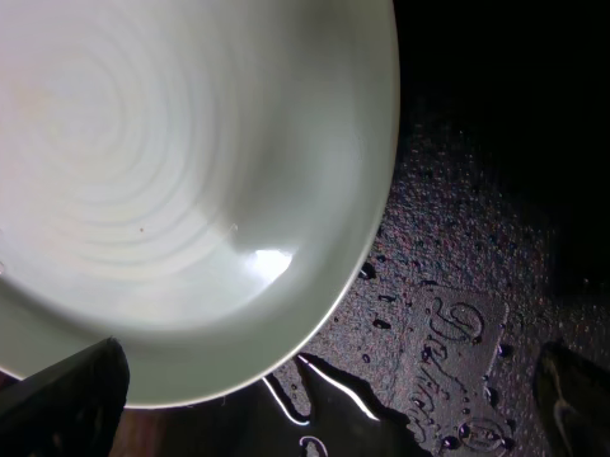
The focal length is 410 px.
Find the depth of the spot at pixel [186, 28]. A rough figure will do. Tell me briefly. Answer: Somewhere near 11 centimetres.
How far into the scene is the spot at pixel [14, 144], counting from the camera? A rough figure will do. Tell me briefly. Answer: Somewhere near 14 centimetres.
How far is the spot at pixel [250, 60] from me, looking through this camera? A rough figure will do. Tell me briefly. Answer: 11 centimetres from the camera.
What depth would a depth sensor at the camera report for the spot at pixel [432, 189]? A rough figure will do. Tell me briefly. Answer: Somewhere near 11 centimetres.
